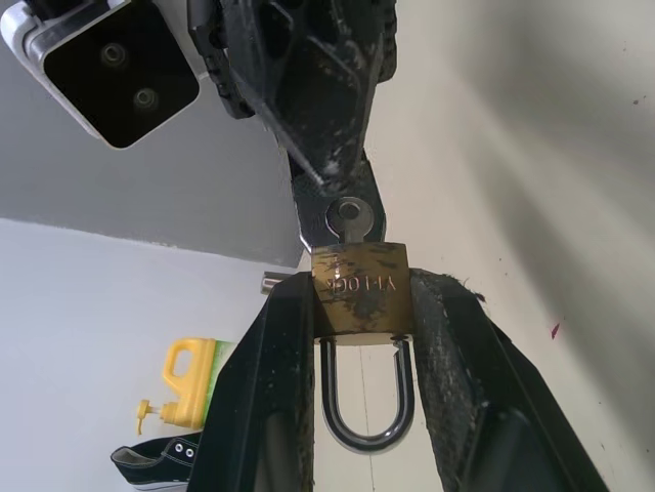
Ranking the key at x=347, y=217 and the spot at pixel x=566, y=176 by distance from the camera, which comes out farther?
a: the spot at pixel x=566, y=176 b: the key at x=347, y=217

a

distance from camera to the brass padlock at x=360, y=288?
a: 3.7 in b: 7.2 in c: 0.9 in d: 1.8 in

a

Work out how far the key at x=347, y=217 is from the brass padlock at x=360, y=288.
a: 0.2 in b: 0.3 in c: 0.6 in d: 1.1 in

d

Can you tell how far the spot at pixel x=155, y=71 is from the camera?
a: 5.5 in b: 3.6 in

a

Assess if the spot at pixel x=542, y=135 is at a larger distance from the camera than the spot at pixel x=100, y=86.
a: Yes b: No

a

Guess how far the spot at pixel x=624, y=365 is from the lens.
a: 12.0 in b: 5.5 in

b

